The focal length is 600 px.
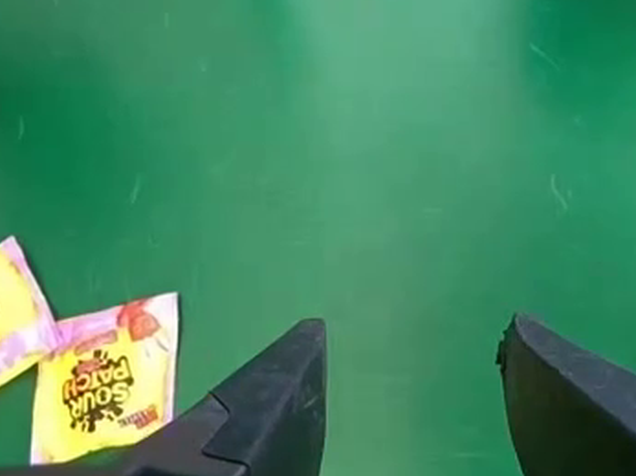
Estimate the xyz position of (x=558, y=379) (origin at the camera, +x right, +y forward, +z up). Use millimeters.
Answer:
(32, 78, -19)

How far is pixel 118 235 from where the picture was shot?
14.28 inches

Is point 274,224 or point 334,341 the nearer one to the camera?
point 334,341

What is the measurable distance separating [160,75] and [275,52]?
79mm

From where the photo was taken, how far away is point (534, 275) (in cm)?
30.7

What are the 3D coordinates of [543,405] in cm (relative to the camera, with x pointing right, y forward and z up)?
(3.2, 8.3, -2.4)

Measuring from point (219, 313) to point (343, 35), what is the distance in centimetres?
20.1

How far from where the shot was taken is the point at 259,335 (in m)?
0.322

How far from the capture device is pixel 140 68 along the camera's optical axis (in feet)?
1.358

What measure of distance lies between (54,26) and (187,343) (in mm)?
270

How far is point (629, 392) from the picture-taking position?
71 millimetres

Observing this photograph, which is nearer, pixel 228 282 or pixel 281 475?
pixel 281 475

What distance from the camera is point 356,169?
35.3 centimetres

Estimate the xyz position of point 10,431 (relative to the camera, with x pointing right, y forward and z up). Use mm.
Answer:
(-162, 325, -102)

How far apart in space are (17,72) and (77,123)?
73 millimetres

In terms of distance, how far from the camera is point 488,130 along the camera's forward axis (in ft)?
1.141

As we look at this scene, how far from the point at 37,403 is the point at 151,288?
0.082 meters

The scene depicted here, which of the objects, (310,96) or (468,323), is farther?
(310,96)

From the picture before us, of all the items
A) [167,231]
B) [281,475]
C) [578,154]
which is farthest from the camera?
[167,231]

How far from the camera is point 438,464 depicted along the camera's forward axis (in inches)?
11.00

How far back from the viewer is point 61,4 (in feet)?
1.487

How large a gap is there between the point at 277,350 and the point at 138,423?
0.246 m

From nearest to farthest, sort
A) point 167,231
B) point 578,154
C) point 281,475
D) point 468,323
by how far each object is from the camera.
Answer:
point 281,475 → point 468,323 → point 578,154 → point 167,231
